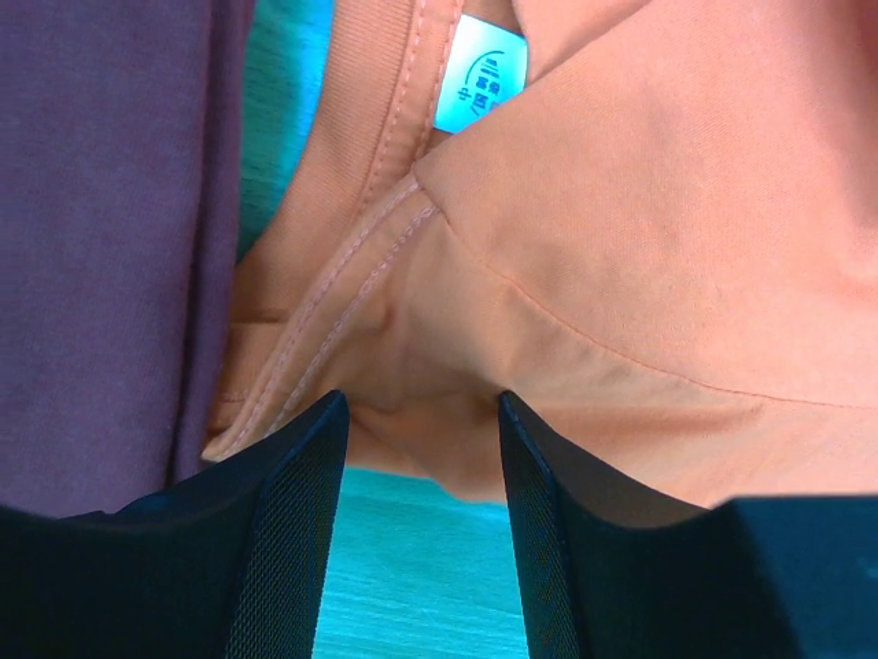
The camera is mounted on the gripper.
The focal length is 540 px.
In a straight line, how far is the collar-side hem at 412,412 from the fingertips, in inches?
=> 0.3in
